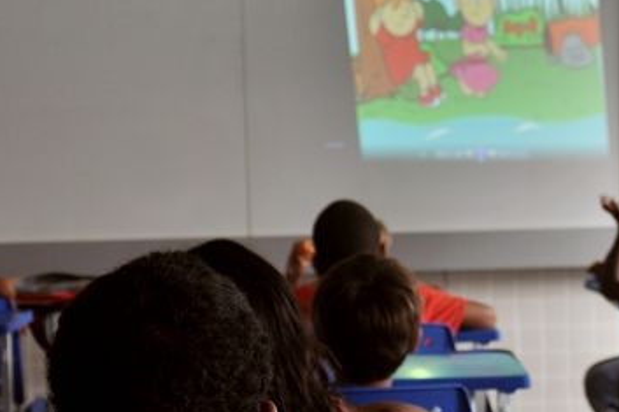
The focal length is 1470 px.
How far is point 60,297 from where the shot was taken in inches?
209

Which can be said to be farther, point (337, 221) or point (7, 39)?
point (7, 39)

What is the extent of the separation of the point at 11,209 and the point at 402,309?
3.96 metres

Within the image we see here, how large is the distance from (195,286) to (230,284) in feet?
0.15

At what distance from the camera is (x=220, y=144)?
249 inches

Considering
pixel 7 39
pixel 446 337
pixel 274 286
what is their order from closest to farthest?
pixel 274 286
pixel 446 337
pixel 7 39

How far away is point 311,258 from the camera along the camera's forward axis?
4719mm

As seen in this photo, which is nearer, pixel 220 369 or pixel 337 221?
pixel 220 369

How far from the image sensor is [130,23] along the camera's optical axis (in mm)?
6284

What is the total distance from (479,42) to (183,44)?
4.13 ft

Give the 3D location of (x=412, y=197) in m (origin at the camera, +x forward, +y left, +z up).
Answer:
(6.35, -0.45, 0.04)

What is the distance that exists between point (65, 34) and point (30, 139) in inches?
18.4

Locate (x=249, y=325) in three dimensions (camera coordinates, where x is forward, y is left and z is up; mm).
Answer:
(1277, 52, -104)

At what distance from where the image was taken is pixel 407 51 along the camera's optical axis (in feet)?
20.7

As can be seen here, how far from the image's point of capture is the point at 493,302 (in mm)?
6406

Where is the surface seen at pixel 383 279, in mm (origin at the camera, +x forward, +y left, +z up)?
(2665, -134, -134)

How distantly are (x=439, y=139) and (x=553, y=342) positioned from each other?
103 centimetres

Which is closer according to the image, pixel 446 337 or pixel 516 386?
pixel 516 386

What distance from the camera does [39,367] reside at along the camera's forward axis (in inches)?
258

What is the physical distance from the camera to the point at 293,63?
631 cm

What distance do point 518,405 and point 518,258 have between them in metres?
0.68

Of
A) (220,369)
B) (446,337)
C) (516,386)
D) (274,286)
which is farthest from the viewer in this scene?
(446,337)

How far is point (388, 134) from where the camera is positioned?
635 cm
